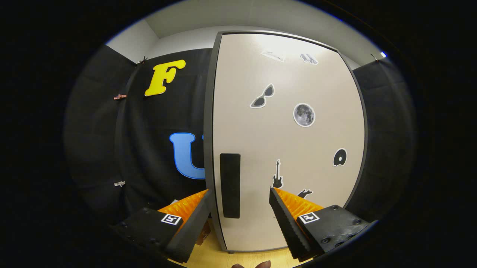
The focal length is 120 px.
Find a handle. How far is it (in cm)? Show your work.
Location: (230, 185)
Edges: (220, 185), (240, 185)
Size in the image = 240 - 220 = 20 px
Actual size ~ 3.3 cm
Distance = focal length * actual size / size in the image = 120 * 3.3 / 20 = 19.8 cm
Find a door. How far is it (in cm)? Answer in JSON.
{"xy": [287, 149], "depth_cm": 19.5}
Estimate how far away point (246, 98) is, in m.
0.19
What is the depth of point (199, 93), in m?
0.64
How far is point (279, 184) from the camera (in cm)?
19.8
